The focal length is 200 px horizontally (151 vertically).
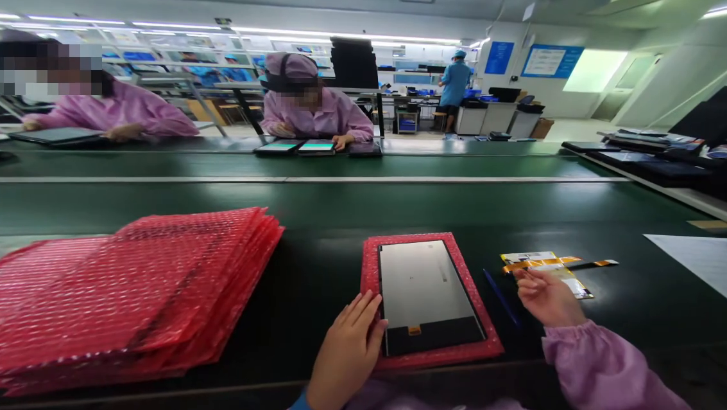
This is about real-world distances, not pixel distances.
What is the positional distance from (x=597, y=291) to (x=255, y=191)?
2132 mm

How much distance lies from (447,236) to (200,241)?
0.45 meters

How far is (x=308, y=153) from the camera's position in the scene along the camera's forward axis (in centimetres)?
104.7

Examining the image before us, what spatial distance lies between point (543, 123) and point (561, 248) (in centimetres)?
390.7

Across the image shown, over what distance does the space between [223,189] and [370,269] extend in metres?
1.21

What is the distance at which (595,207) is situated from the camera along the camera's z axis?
73.4 centimetres

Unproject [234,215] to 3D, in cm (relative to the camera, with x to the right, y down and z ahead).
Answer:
(-23.3, 2.6, 45.8)

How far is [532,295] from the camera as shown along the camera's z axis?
0.25 metres

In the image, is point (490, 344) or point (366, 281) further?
point (366, 281)

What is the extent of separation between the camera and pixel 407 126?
11.681ft

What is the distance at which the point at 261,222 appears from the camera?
17.92 inches

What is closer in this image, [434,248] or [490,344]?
[490,344]

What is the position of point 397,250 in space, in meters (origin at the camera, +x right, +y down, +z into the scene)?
(0.073, 0.130, 0.430)

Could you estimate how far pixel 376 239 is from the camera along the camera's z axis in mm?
470

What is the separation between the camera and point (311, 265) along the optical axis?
4.471 feet

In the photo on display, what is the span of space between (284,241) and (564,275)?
1.36m

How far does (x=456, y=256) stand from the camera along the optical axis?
0.39 meters

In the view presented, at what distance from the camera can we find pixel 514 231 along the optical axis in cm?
98.2

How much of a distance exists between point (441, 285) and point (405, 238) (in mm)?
155

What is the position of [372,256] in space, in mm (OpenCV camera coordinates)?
(20, 141, 431)
